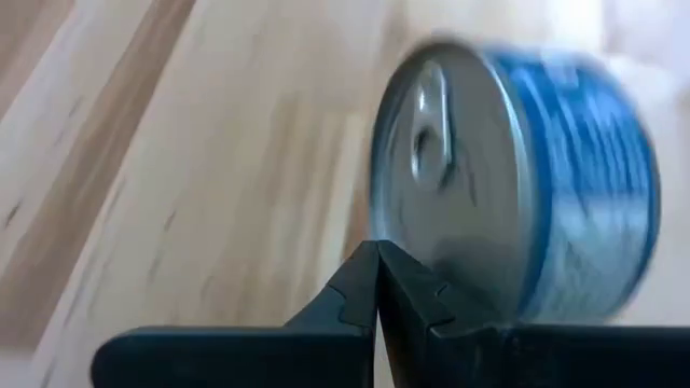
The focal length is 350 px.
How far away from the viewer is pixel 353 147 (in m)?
0.150

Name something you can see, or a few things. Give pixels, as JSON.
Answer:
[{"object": "tin", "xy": [518, 184]}]

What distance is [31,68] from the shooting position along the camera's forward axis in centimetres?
13.3

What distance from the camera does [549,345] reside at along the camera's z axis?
0.115 ft

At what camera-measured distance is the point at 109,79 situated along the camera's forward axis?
138mm

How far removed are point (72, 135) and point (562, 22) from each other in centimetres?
25.6

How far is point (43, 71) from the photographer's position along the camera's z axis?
134 millimetres

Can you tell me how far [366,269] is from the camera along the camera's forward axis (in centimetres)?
8.2

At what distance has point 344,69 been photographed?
0.162m

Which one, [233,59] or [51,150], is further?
[233,59]

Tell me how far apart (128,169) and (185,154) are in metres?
0.021

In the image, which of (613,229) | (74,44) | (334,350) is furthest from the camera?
(74,44)

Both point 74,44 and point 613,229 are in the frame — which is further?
point 74,44

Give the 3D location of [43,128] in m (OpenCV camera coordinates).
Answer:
(-0.112, -0.025, 0.127)

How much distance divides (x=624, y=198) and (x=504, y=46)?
0.489ft

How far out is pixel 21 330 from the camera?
107 mm

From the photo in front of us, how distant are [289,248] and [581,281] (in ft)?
0.302

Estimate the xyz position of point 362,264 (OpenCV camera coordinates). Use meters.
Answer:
(0.004, 0.017, 0.086)
